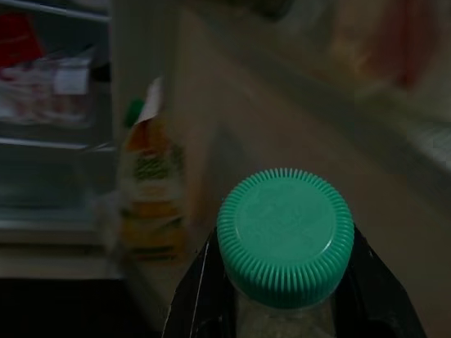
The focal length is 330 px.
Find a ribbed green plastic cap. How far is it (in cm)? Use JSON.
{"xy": [285, 223], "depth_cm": 7.3}
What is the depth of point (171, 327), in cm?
6.7
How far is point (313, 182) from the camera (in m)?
0.08
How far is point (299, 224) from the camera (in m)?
0.07
